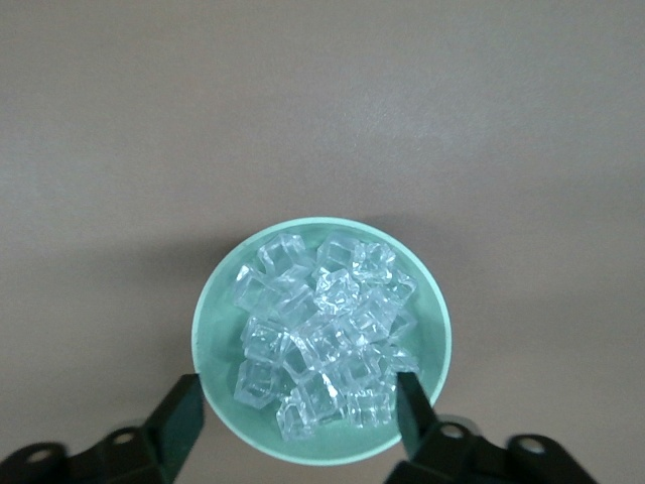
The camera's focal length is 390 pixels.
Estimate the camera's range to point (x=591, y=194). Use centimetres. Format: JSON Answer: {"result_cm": 24.0}
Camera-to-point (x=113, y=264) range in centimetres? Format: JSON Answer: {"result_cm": 25.0}
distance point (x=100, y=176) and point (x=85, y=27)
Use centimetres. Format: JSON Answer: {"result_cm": 8.8}
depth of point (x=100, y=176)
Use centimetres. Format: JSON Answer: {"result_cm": 24.2}
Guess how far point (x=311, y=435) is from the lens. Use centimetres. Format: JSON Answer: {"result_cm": 21.5}
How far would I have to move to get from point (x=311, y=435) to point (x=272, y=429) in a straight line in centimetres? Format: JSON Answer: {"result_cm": 2.2}
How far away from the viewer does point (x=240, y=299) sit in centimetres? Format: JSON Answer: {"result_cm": 20.8}
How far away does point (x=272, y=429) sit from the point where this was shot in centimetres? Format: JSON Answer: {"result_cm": 21.7}
